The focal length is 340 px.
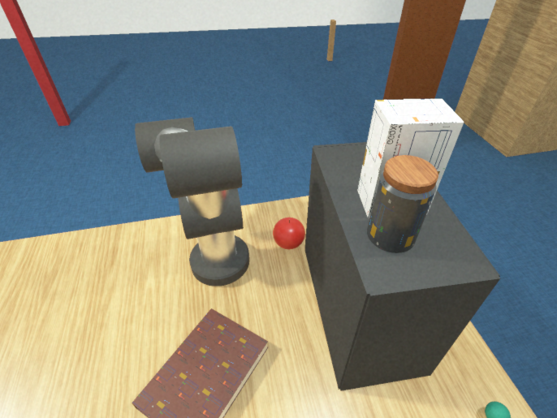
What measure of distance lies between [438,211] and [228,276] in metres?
0.480

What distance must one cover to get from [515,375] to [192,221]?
4.394ft

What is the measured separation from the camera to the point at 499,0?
7.041 feet

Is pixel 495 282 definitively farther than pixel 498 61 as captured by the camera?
No

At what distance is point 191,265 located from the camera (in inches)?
32.55

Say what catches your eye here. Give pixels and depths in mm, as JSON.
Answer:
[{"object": "book", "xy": [201, 379], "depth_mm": 644}, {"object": "jar", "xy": [401, 203], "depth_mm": 414}, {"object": "ball", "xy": [498, 414], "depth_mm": 583}, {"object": "box", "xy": [407, 136], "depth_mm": 434}]

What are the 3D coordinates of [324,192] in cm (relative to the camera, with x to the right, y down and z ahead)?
(8.3, -2.9, 61.7)

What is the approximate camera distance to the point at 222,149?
55.4cm

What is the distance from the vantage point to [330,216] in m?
0.585

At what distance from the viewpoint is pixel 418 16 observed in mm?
1596

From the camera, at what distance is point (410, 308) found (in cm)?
46.8

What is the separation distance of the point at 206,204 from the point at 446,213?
16.48 inches

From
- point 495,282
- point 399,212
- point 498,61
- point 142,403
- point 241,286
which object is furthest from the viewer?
point 498,61

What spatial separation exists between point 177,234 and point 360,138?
1856 millimetres

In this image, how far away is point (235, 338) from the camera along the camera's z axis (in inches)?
27.51

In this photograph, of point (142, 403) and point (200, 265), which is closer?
point (142, 403)

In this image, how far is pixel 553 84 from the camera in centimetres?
195.4

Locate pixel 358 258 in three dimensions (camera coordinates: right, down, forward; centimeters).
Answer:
(11.2, 6.9, 47.5)
